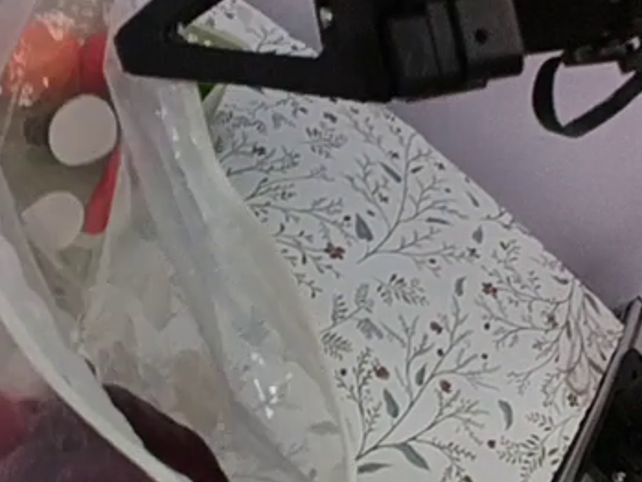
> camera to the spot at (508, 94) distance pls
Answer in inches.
27.5 in.
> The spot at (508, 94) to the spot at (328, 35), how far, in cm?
59.4 cm.
